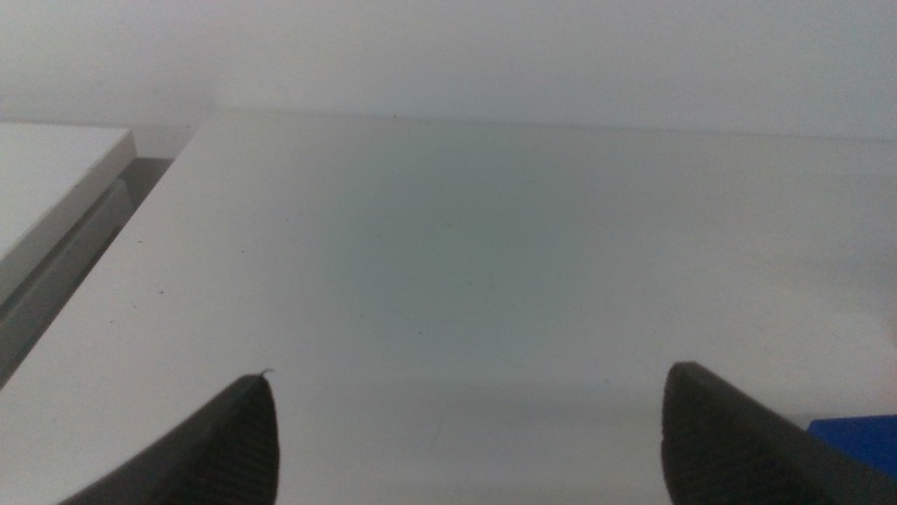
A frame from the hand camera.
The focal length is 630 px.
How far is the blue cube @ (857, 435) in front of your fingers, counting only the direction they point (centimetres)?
11.2
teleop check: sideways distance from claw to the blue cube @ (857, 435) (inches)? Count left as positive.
-6.4
